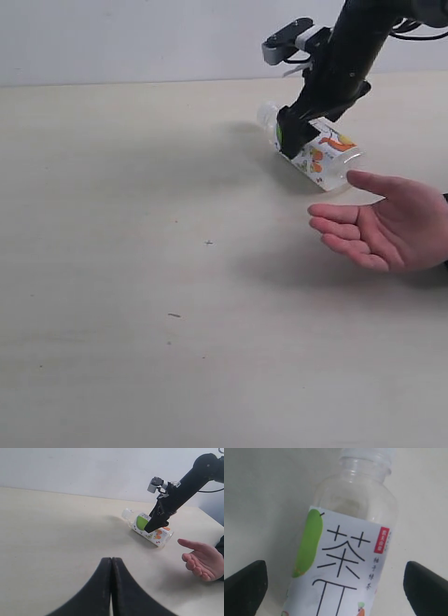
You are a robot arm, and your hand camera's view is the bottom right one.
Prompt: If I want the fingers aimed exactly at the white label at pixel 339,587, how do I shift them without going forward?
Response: Just 0.3 centimeters right and 0.2 centimeters down.

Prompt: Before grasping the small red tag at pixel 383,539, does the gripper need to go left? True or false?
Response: False

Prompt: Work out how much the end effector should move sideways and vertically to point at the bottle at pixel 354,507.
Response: Shift 1.3 centimeters right and 4.3 centimeters up.

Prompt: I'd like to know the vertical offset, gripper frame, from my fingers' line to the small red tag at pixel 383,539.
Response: 2.6 centimeters up.

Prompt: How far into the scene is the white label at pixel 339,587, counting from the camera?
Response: Approximately 10.7 centimeters.

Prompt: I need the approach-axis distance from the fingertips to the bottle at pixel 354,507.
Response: Something like 0.8 centimeters.

